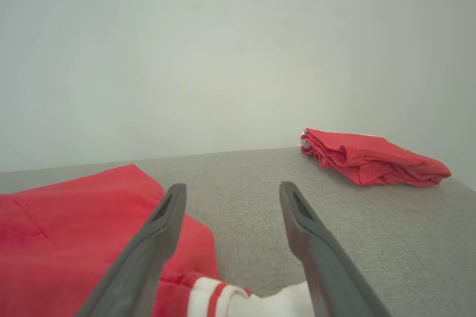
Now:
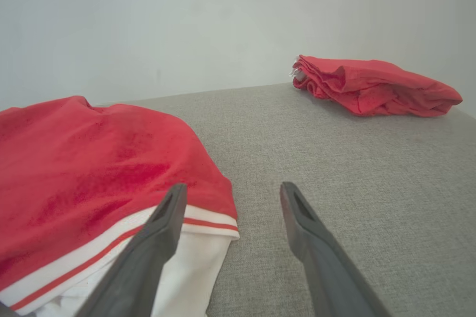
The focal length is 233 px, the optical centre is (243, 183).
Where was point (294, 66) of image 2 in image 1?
[302, 137]
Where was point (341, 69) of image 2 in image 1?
[343, 148]
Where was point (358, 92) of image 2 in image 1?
[358, 166]
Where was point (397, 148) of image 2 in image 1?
[394, 218]
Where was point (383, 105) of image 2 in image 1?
[382, 177]
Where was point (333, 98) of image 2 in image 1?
[337, 169]
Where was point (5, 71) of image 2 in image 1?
[46, 125]
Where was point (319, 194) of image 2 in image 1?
hidden
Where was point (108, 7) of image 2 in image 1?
[144, 79]
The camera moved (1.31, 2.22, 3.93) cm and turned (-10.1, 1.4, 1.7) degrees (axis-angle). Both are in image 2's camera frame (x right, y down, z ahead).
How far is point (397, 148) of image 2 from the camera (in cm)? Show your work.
Same point in image 1: (394, 218)
Lens distortion: small
Without the rotation = (394, 218) rotated by (10.1, -1.4, -1.7) degrees = (385, 172)
Disparity in y = 172 − 148 = 24 px
Pixels from centre = 172 − 183 = -11 px
Depth = (focal length × move down − pixels from centre × move ahead) / disparity = (233 × 2.22 − (-11) × 3.93) / 24 = (517.26 − (-43.23)) / 24 = 560.49 / 24 = 23.4 cm
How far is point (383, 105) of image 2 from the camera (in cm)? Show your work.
Same point in image 1: (382, 177)
Lens distortion: small
Without the rotation = (382, 177) rotated by (10.1, -1.4, -1.7) degrees = (376, 132)
Disparity in y = 132 − 105 = 27 px
Pixels from centre = 132 − 183 = -51 px
Depth = (focal length × move down − pixels from centre × move ahead) / disparity = (233 × 2.22 − (-51) × 3.93) / 27 = (517.26 − (-200.43)) / 27 = 717.69 / 27 = 26.6 cm
